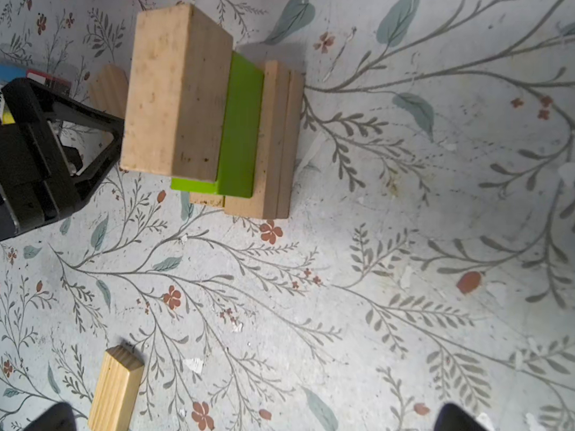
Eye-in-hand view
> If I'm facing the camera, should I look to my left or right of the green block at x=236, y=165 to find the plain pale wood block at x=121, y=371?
right
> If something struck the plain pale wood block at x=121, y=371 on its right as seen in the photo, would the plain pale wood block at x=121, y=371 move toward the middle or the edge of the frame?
the edge
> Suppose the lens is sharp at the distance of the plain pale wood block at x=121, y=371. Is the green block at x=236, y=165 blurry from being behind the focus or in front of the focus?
in front of the focus
